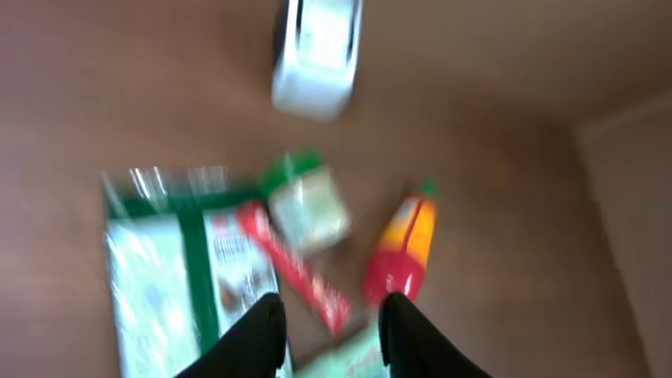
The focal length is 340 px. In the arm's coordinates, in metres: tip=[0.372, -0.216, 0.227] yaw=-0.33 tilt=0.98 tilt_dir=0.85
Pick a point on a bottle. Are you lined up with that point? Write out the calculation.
Bottle: at (397, 264)
Spot straight below the gripper: (198, 328)
Gap right in the picture ≈ 0.174 m
Gap up in the picture ≈ 0.063 m
Picture right, in the arm's axes = (cos(yaw), sin(yaw)) = (cos(-0.33), sin(-0.33)) = (0.946, -0.324)
Picture up, in the arm's axes = (-sin(yaw), cos(yaw)) = (0.324, 0.946)
Move = gap right · picture right + gap up · picture up = 0.174 · (0.946, -0.324) + 0.063 · (0.324, 0.946) = (0.185, 0.003) m
Goal = tip + move = (0.372, -0.216) + (0.185, 0.003) = (0.557, -0.213) m
Length of the move = √(0.185² + 0.003²) = 0.185 m
Lined up (within 0.02 m)? 0.185 ≥ 0.02, so no
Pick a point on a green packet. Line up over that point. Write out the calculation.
Green packet: at (192, 273)
Spot straight below the gripper: (198, 328)
Gap right in the picture ≈ -0.011 m
Gap up in the picture ≈ 0.043 m
Picture right, in the arm's axes = (cos(yaw), sin(yaw)) = (cos(-0.33), sin(-0.33)) = (0.946, -0.324)
Picture up, in the arm's axes = (-sin(yaw), cos(yaw)) = (0.324, 0.946)
Move = gap right · picture right + gap up · picture up = -0.011 · (0.946, -0.324) + 0.043 · (0.324, 0.946) = (0.004, 0.044) m
Goal = tip + move = (0.372, -0.216) + (0.004, 0.044) = (0.376, -0.172) m
Length of the move = √(0.004² + 0.044²) = 0.044 m
Lined up to begin with (within 0.02 m)? 0.044 ≥ 0.02, so no
